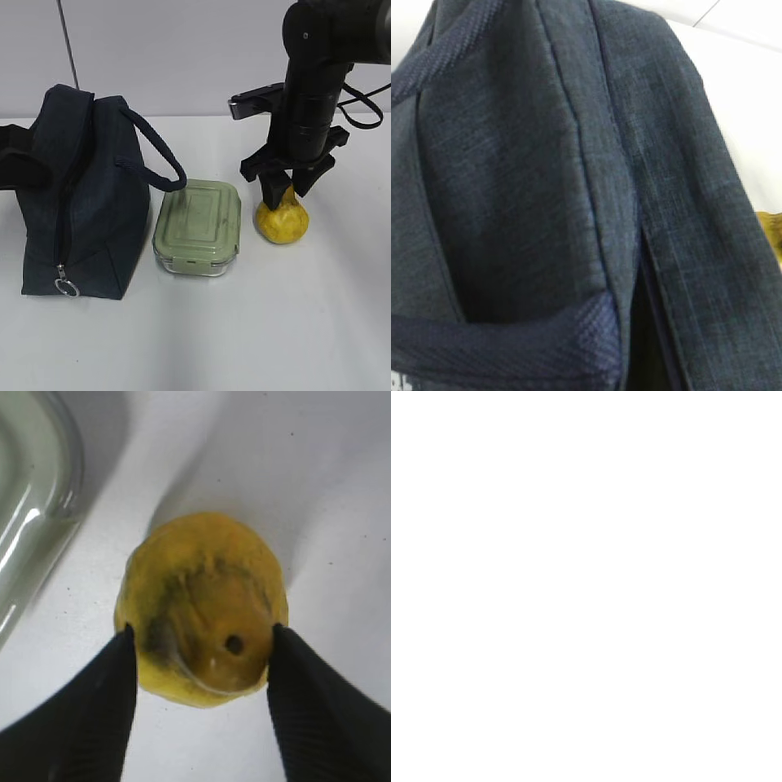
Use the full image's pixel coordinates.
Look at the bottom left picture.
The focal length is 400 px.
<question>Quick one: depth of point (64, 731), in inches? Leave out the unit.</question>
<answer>2.8</answer>
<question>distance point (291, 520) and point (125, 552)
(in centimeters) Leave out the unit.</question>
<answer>7.9</answer>
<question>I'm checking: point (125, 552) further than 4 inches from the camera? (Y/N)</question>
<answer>Y.</answer>
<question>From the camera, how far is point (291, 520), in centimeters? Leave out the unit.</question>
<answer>18.2</answer>
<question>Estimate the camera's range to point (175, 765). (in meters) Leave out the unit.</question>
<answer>0.236</answer>
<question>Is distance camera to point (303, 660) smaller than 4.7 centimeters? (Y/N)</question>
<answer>N.</answer>
